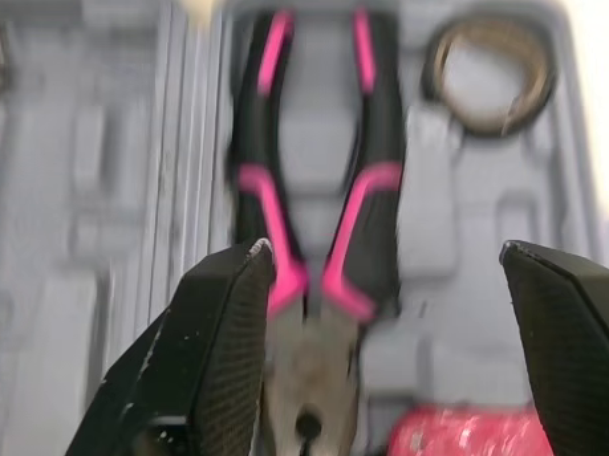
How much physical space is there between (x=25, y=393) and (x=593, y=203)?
0.558 ft

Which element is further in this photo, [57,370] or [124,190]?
[124,190]

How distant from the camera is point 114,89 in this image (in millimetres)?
178

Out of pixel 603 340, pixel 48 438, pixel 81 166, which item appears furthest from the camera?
pixel 81 166

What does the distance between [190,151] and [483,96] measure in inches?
3.79

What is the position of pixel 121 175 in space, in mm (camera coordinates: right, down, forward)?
(-58, -17, 170)

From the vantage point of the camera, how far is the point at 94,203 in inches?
6.64

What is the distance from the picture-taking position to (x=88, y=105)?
0.17 meters

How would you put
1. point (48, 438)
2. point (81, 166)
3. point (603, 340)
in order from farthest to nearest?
point (81, 166)
point (48, 438)
point (603, 340)

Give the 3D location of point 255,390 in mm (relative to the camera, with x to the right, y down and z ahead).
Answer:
(-9, 29, 94)

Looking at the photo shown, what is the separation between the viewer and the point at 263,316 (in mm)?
109

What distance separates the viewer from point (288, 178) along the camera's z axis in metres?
0.17

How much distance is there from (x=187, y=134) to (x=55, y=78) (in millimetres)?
58

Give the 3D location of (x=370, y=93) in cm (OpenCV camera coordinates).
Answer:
(2.1, -4.2, 16.0)

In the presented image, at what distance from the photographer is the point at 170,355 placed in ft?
0.21

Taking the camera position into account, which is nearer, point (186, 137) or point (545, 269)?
point (545, 269)

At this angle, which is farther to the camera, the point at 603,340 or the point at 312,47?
the point at 312,47

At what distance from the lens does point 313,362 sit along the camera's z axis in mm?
148

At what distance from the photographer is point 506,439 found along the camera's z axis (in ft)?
0.45

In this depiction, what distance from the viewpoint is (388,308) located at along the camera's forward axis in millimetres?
152

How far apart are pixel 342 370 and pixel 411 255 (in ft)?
0.13

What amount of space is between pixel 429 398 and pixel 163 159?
0.339 ft

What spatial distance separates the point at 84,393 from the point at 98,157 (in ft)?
0.23
